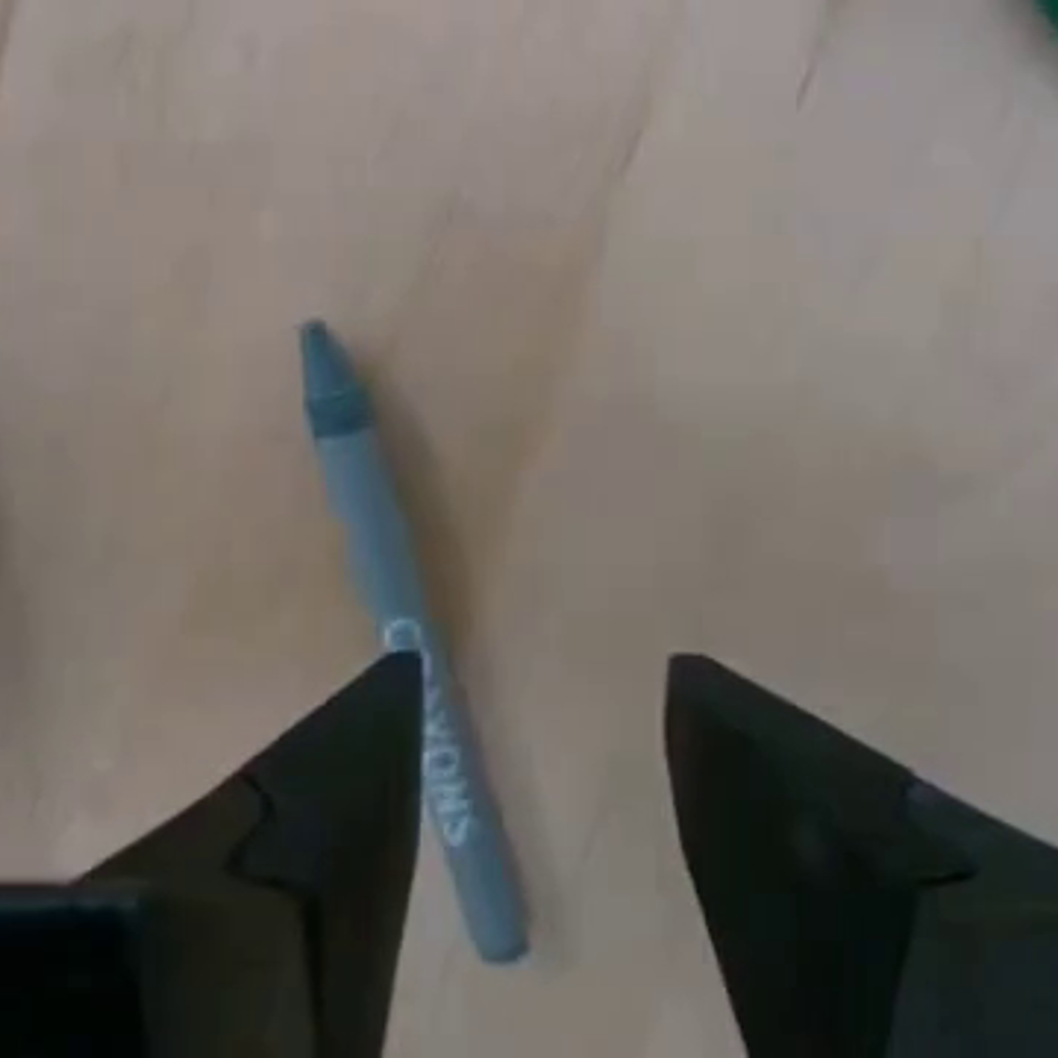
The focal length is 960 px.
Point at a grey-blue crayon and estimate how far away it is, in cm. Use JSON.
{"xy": [360, 483], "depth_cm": 12.8}
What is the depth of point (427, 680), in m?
0.136
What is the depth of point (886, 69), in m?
0.122
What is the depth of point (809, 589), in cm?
13.7
